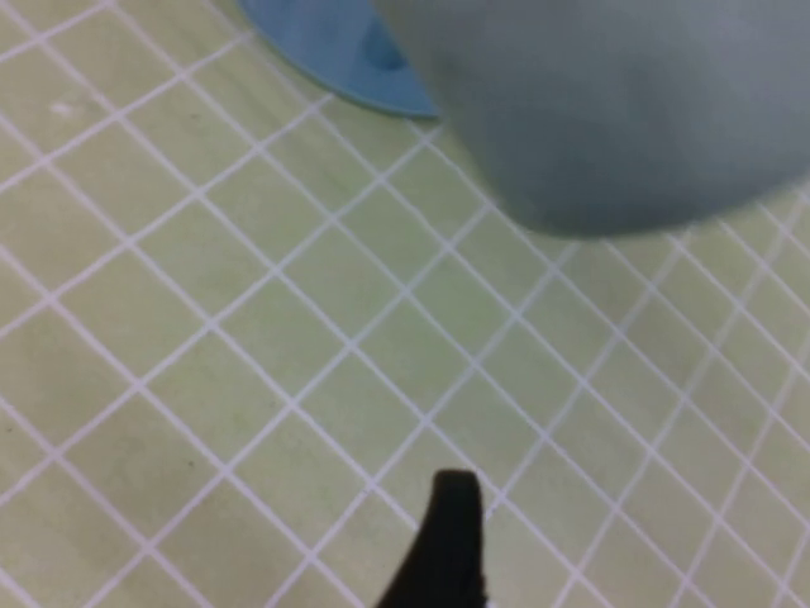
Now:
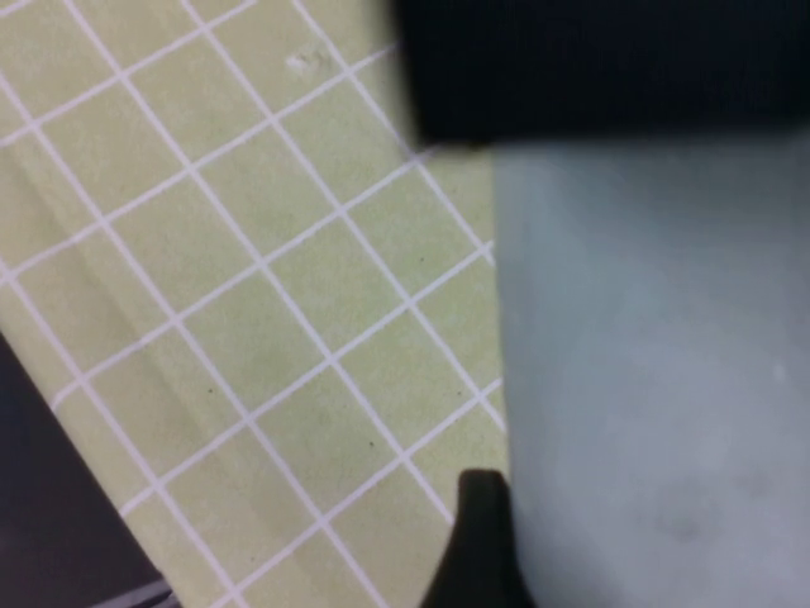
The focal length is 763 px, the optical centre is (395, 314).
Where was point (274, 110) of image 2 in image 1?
[44, 153]
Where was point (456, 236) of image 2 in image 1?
[246, 257]
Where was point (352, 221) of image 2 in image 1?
[142, 251]
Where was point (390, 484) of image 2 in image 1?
[215, 497]
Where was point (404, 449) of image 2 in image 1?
[224, 460]
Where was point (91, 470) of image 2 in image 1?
out of view
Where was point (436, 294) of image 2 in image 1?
[235, 311]
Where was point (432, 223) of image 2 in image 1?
[221, 247]
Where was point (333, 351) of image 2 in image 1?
[139, 377]
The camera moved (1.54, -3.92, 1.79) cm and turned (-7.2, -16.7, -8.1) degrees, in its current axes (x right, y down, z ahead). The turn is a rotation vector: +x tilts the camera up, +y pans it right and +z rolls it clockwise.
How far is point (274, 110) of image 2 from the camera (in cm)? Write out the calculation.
Same point in image 1: (44, 153)
Lens distortion: small
With the camera's turn undone = (44, 153) rotated by (7.2, 16.7, 8.1) degrees = (310, 36)
Disparity in y = 36 − 110 = -74 px
Pixels from centre = 36 − 314 = -278 px
Depth = (focal length × move down − pixels from centre × move ahead) / disparity = (763 × (-3.92) − (-278) × 1.79) / (-74) = (-2990.96 − (-497.62)) / (-74) = -2493.34 / (-74) = 33.7 cm
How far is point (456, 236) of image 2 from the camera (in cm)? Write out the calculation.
Same point in image 1: (246, 257)
Lens distortion: small
With the camera's turn undone = (246, 257) rotated by (7.2, 16.7, 8.1) degrees = (486, 155)
Disparity in y = 155 − 236 = -81 px
Pixels from centre = 155 − 314 = -159 px
Depth = (focal length × move down − pixels from centre × move ahead) / disparity = (763 × (-3.92) − (-159) × 1.79) / (-81) = (-2990.96 − (-284.61)) / (-81) = -2706.35 / (-81) = 33.4 cm
